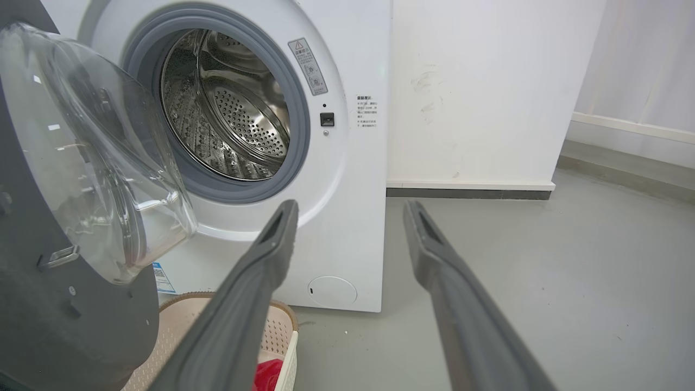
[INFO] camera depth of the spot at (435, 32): 83.7 cm
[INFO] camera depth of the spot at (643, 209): 96.6 cm
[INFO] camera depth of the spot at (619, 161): 121.3 cm
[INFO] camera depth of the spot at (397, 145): 102.8 cm
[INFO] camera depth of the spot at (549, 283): 71.6 cm
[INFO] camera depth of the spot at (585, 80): 121.3 cm
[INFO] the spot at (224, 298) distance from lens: 7.1 cm
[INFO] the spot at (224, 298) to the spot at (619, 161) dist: 176.9 cm
